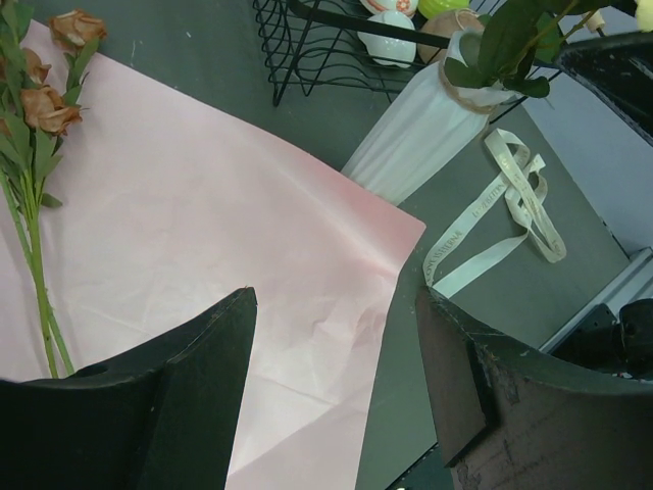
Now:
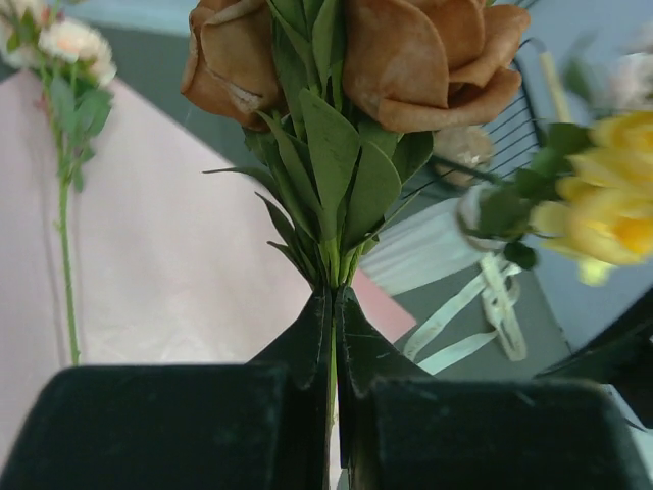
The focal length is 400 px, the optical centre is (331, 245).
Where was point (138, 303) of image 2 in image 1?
[110, 254]
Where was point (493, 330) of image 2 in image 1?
[524, 232]
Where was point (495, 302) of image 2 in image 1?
[521, 202]
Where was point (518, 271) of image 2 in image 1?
[543, 164]
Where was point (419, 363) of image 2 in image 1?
[443, 278]
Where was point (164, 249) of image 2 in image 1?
[131, 194]
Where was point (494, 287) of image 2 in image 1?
[517, 186]
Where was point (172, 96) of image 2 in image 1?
[112, 33]
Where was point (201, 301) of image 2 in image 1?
[181, 243]
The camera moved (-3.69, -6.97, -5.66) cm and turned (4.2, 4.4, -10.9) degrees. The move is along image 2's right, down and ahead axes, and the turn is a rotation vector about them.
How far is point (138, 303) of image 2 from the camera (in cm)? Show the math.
Match in image 1: (110, 254)
Lens distortion: small
Without the rotation = (110, 254) rotated by (-4.2, -4.4, 10.9) degrees = (68, 237)
Shift in x = 68 - 138 = -70 px
Pixels from centre = 68 - 331 = -263 px
Depth = (focal length × move right - pixels from centre × move ahead) / shift = (400 × (-3.69) - (-263) × (-5.66)) / (-70) = (-1476 - 1488.58) / (-70) = -2964.58 / (-70) = 42.4 cm
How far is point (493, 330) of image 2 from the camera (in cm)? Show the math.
Match in image 1: (524, 232)
Lens distortion: small
Without the rotation = (524, 232) rotated by (-4.2, -4.4, 10.9) degrees = (484, 294)
Shift in y = 294 - 330 = -36 px
Pixels from centre = 294 - 245 = 49 px
Depth = (focal length × move down - pixels from centre × move ahead) / shift = (400 × (-6.97) - 49 × (-5.66)) / (-36) = (-2788 - (-277.34)) / (-36) = -2510.66 / (-36) = 69.7 cm
